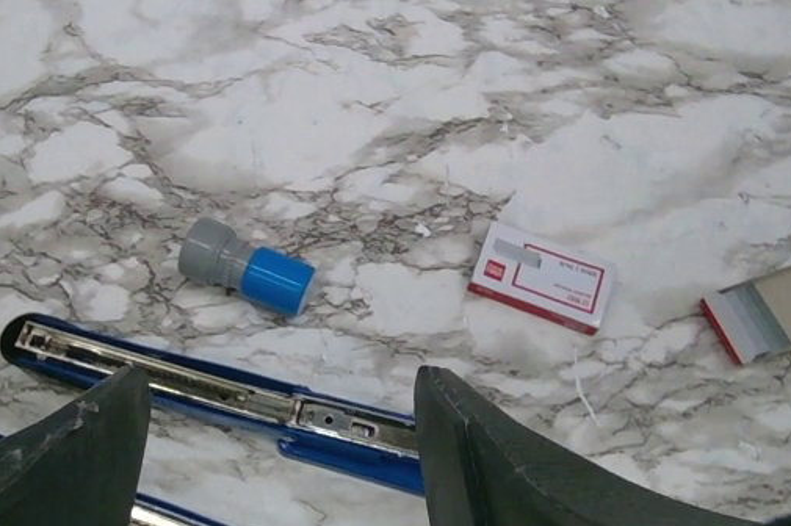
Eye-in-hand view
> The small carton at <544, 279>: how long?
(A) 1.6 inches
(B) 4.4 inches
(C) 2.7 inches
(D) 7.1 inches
(C)
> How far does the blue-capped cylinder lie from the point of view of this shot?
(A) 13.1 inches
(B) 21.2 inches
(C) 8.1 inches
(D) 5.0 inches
(A)
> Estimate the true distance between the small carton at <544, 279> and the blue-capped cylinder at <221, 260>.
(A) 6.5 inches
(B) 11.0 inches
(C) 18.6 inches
(A)
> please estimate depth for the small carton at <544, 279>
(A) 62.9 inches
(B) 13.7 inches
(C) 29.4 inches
(B)
